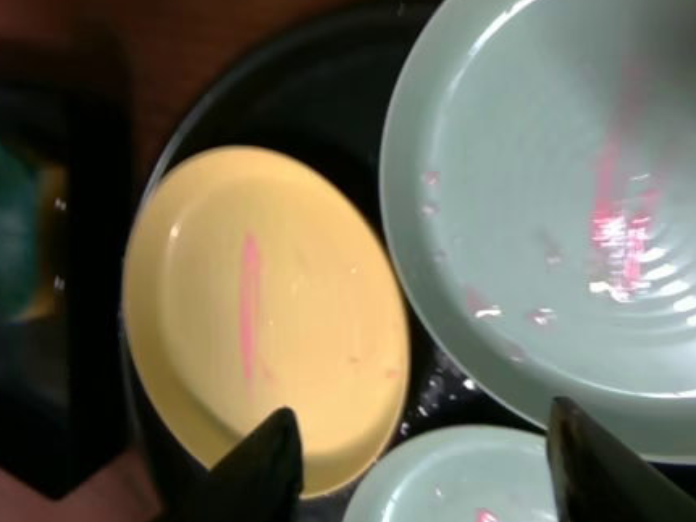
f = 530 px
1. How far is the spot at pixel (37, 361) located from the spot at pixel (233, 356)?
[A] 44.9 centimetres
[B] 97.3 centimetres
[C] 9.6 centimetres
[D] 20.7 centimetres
D
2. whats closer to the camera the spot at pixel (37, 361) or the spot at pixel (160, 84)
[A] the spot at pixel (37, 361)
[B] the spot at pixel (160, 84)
B
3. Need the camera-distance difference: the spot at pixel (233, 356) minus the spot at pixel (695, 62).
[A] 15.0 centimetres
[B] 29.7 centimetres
A
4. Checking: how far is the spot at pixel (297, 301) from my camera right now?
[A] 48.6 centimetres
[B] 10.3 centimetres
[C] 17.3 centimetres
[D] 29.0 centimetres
D
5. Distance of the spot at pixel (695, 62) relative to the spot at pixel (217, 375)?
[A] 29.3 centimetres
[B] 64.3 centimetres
A
